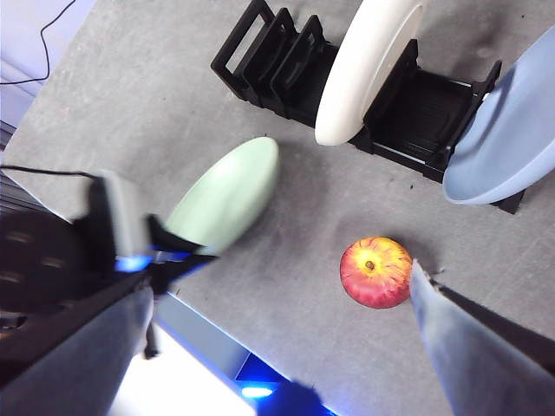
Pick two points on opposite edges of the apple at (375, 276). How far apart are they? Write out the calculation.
Actual size ≈ 6.9 cm
Edges: (375, 237), (375, 308)
Size in the image = 308 - 237 = 71 px
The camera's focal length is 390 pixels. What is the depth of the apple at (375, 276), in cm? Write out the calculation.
Distance = focal length × actual size / size in the image = 390 × 6.9 / 71 = 37.9 cm
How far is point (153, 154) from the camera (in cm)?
62.5
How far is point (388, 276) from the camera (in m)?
0.368
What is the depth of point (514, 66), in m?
0.400
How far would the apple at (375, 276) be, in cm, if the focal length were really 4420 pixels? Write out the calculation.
Distance = focal length × actual size / size in the image = 4420 × 6.9 / 71 = 429.5 cm
